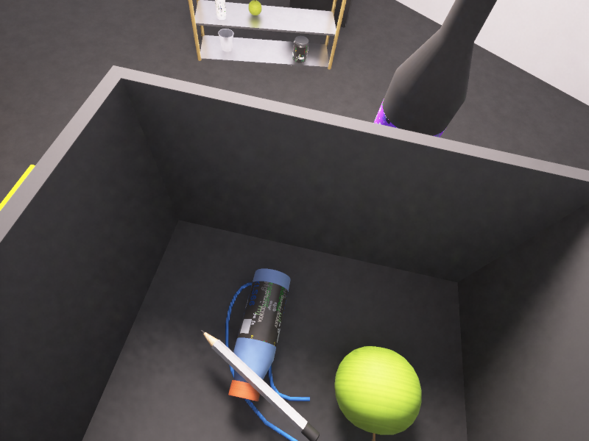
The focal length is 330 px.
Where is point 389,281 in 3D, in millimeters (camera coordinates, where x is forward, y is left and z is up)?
(423, -123, -78)

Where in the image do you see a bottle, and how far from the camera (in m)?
(260, 328), 0.332 m

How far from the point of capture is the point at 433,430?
344mm

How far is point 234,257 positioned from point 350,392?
0.674 ft

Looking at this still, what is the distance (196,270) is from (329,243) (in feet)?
0.550

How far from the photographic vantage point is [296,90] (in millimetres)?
1901

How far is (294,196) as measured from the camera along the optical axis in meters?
0.335

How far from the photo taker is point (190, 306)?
14.98 inches

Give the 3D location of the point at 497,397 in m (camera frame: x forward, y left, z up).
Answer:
(0.314, -0.194, -0.170)

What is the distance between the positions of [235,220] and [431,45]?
27.5 cm

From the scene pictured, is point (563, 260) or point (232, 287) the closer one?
point (563, 260)

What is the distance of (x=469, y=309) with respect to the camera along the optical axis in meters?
0.392

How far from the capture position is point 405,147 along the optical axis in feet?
0.821

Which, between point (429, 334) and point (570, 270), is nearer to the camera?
point (570, 270)

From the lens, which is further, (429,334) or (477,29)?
(429,334)

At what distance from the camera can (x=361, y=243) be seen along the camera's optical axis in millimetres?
393

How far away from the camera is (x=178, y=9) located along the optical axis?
2.170 m

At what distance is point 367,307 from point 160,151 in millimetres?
291

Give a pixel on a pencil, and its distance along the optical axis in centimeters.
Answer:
(263, 388), 30.5 centimeters
